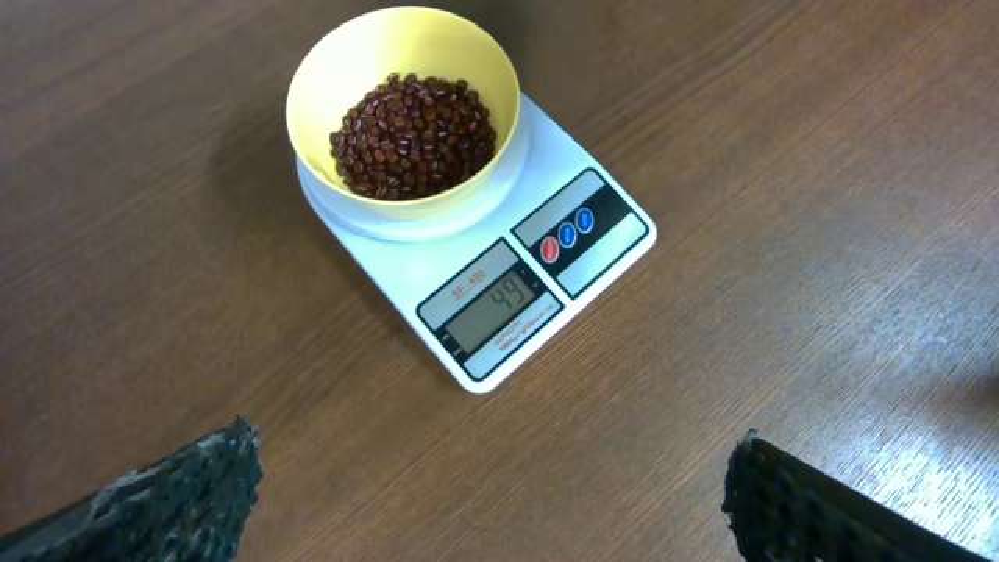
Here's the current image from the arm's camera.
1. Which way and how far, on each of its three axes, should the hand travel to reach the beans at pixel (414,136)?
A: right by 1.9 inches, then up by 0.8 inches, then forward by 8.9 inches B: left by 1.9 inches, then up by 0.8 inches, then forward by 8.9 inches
B
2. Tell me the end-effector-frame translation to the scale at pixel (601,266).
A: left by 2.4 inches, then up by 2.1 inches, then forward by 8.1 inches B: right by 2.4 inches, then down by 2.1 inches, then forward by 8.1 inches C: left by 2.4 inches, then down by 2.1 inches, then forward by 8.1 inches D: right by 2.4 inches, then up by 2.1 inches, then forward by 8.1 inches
B
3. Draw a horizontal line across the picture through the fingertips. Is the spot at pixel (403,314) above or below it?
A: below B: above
B
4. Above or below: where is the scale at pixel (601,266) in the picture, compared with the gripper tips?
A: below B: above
B
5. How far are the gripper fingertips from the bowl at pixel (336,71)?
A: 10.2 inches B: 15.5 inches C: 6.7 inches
A
